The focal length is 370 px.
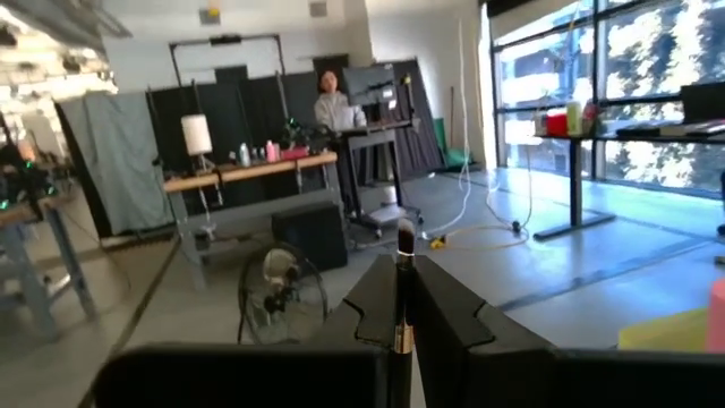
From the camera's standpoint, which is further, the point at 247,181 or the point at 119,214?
the point at 119,214

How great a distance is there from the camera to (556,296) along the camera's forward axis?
2.010 metres

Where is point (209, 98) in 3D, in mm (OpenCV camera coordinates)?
(-1657, -1158, 3852)

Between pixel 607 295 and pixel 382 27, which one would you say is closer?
pixel 607 295

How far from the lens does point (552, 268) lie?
7.570 feet

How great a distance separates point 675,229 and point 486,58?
10.446 feet

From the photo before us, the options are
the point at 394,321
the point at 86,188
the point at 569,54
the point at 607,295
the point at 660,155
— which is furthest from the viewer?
the point at 86,188

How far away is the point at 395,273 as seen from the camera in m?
0.091

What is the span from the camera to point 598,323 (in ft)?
5.703

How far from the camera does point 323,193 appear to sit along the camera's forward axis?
9.081ft

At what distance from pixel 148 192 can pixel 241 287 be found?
3118 mm

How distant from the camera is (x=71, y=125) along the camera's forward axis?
12.870 feet

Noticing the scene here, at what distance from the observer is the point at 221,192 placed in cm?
261.8

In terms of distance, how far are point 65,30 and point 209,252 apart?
3.316 metres

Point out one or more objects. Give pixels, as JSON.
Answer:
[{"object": "thin dark white-tipped brush", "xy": [402, 285]}]

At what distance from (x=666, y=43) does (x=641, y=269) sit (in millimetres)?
2078

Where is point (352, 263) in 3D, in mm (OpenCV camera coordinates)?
(-98, 418, 2755)

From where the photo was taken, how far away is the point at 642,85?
320.4 cm
